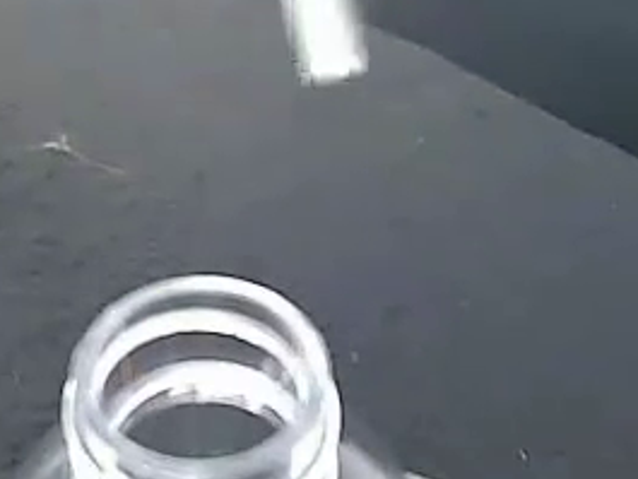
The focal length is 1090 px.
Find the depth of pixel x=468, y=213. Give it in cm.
Maybe 43.9 centimeters.
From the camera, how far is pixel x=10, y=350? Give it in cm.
It's 35.2 centimeters away.
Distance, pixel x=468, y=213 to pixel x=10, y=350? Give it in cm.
Approximately 18.8 centimeters.
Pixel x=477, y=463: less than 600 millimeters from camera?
yes
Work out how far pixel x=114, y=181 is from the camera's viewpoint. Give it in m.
I'd say 0.432 meters.
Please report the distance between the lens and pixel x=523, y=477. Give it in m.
Estimated at 0.336 meters.
